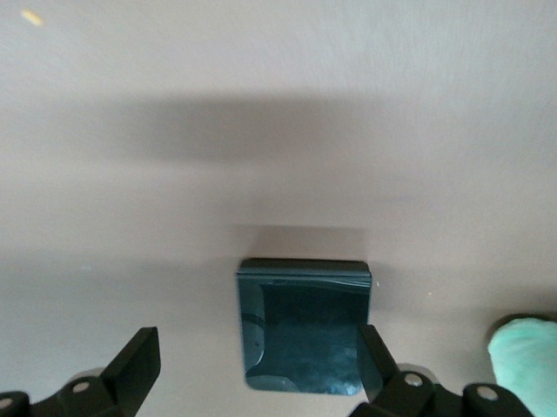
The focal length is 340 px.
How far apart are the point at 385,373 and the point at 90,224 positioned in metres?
0.17

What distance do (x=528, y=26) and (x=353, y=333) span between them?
0.16 metres

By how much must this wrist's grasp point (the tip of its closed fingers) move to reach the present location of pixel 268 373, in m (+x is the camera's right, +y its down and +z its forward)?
(0.004, 0.037, 0.035)

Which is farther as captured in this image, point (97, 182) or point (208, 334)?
point (208, 334)

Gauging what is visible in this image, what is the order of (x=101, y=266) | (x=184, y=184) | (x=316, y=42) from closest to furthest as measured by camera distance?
(x=316, y=42) → (x=184, y=184) → (x=101, y=266)

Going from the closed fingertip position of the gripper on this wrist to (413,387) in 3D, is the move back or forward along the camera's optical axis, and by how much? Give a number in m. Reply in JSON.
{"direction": "back", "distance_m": 0.064}

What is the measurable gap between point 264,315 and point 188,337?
0.06 m

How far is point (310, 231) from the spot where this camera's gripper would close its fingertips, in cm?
5.8

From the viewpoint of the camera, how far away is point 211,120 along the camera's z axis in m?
0.17

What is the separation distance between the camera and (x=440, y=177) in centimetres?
16.6

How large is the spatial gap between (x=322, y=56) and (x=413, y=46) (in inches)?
1.58

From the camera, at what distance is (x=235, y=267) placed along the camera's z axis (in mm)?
194

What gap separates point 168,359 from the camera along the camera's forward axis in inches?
8.81

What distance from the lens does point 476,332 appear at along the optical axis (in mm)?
193

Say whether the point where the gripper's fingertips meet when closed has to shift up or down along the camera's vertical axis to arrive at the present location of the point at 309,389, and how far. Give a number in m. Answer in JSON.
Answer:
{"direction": "down", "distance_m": 0.048}

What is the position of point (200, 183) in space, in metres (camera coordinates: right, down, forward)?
(-0.043, -0.014, 0.179)

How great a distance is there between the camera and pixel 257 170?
0.17m

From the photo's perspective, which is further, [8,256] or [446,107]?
[8,256]

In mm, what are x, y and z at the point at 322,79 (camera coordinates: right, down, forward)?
(19, -61, 156)

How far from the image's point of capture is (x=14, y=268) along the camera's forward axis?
0.693ft

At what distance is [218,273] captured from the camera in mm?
197

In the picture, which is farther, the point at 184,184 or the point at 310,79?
the point at 184,184

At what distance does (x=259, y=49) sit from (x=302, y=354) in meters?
0.16

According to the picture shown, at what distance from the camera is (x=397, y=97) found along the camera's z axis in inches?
6.12

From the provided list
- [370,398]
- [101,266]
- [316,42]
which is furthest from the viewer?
[101,266]

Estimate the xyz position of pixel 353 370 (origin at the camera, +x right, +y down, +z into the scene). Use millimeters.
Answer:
(42, 92, 192)

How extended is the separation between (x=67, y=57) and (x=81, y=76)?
1.0cm
